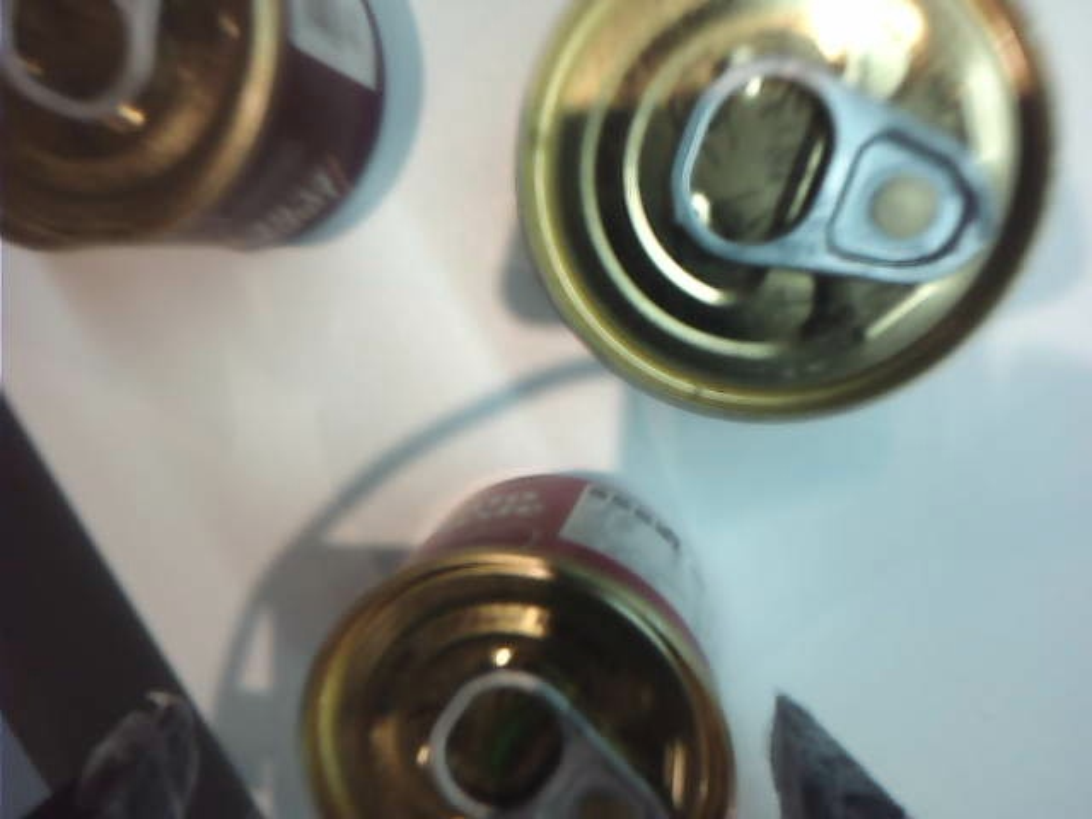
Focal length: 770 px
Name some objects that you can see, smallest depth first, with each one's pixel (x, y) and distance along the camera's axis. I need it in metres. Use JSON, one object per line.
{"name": "gold tin can", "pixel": [758, 209], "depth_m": 0.083}
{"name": "gold tin can", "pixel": [239, 123], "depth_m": 0.090}
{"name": "gold tin can", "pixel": [540, 654], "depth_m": 0.096}

